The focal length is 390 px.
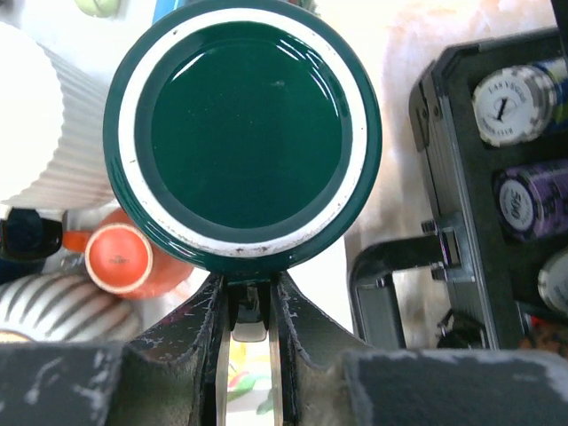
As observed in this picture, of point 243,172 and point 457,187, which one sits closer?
point 243,172

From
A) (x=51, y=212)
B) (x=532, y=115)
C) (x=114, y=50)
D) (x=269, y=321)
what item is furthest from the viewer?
(x=114, y=50)

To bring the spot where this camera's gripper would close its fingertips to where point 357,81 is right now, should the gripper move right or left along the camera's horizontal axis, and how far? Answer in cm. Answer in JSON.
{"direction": "right", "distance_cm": 3.3}

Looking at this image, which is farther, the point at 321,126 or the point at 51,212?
the point at 51,212

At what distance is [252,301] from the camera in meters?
0.122

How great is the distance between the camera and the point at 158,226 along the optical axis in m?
0.104

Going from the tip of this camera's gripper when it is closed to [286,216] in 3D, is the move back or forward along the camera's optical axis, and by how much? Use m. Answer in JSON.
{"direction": "back", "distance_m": 0.035}

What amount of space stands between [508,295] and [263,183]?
0.165 m

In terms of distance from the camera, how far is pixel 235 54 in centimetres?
10.9

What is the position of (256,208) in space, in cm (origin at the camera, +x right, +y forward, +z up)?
(-0.8, 11.3, 0.1)

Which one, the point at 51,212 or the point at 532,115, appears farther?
the point at 51,212

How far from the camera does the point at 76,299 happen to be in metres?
0.200

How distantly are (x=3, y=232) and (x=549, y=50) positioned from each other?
304mm

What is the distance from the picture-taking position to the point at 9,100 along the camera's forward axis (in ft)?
0.529

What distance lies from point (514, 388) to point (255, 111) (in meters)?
0.096

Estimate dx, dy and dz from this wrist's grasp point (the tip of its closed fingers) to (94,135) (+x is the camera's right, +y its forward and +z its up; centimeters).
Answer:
(-8.7, 4.8, 6.2)

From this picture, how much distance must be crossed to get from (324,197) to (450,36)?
0.718ft

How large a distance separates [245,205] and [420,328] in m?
0.200

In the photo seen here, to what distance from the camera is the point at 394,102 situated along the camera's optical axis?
0.877 ft

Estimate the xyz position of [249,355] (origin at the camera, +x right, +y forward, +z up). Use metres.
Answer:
(-0.024, 0.261, -0.097)

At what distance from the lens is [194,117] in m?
0.110

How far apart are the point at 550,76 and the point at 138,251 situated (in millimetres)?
232

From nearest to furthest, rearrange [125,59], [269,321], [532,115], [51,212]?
[125,59] → [269,321] → [532,115] → [51,212]

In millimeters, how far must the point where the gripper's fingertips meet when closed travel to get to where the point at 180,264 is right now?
99

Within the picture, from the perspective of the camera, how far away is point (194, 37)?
10.4cm

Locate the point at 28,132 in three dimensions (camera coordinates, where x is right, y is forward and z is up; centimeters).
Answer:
(-11.2, 16.2, 3.5)

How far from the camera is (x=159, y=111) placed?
0.108 meters
